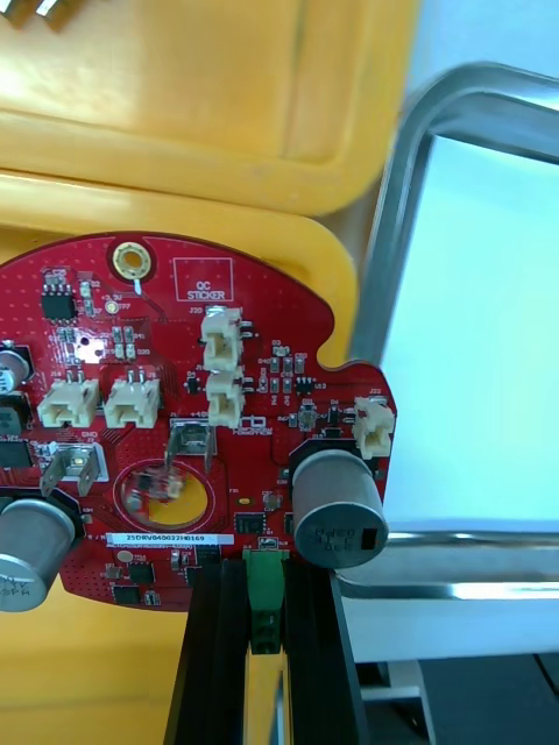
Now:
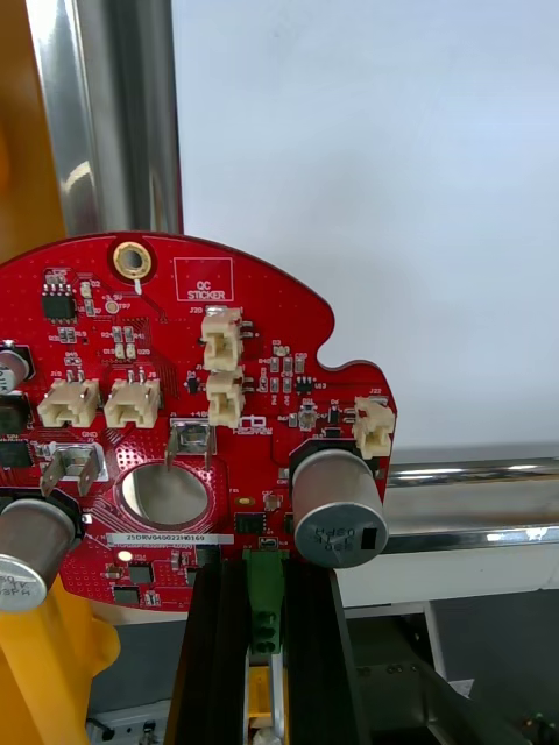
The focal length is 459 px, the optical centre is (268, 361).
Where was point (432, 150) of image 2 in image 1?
[531, 323]
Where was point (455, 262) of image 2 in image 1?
[534, 390]
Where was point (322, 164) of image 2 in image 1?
[470, 325]
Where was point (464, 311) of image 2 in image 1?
[535, 422]
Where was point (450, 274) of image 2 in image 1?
[530, 397]
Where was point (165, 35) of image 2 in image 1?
[404, 247]
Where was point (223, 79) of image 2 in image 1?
[427, 272]
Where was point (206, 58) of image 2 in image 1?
[421, 260]
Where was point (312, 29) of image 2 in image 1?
[480, 253]
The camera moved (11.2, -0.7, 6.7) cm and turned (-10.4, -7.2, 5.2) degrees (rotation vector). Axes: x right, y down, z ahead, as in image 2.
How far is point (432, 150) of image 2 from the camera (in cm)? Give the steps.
Same point in image 1: (531, 323)
Lens distortion: small
Without the rotation = (531, 323) rotated by (10.4, 7.2, -5.2) degrees = (617, 199)
Parallax in x = 617 - 432 = 185 px
Pixels from centre = 617 - 268 = 349 px
Depth = (focal length · move right - pixels from centre · move ahead) / parallax = (459 · 11.2 - 349 · 6.7) / 185 = (5140.8 - 2338.3) / 185 = 2802.5 / 185 = 15.1 cm
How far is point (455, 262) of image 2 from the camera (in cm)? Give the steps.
Same point in image 1: (534, 390)
Lens distortion: small
Without the rotation = (534, 390) rotated by (10.4, 7.2, -5.2) degrees = (619, 276)
Parallax in x = 619 - 455 = 164 px
Pixels from centre = 619 - 268 = 351 px
Depth = (focal length · move right - pixels from centre · move ahead) / parallax = (459 · 11.2 - 351 · 6.7) / 164 = (5140.8 - 2351.7) / 164 = 2789.1 / 164 = 17.0 cm
